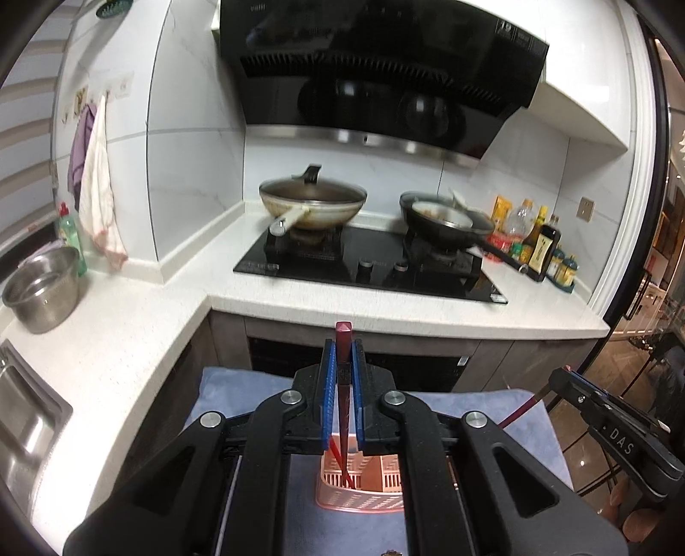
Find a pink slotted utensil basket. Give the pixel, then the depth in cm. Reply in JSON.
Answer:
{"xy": [359, 496], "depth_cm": 19.3}

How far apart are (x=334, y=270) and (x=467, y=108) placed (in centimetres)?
68.5

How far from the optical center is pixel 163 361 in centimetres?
36.4

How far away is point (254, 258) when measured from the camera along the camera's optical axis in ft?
2.253

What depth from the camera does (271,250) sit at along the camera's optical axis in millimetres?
732

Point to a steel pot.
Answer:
(43, 291)

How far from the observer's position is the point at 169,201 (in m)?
0.520

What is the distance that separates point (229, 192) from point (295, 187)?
0.342m

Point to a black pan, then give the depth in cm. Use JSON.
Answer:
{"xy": [445, 223], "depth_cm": 66.7}

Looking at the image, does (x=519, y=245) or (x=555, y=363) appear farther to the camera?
(x=519, y=245)

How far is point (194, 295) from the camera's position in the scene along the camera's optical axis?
0.524m

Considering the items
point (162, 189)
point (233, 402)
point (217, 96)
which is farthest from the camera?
point (217, 96)

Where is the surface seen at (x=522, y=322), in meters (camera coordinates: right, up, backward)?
(0.490, -0.123, -0.590)

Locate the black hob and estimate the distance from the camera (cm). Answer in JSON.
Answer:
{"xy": [367, 265], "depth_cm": 66.4}

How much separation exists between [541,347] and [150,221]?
1114 mm

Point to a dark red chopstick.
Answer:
[343, 337]

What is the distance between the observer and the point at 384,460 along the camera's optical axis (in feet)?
0.865

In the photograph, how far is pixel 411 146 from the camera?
2.781 feet

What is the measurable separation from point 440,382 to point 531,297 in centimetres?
42.5

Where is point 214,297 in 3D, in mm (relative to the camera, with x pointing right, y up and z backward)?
(-289, -43, -540)

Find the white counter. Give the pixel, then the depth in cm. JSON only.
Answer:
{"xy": [385, 308], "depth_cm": 58.4}

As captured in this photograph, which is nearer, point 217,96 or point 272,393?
point 272,393

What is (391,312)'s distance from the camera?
57.2 cm
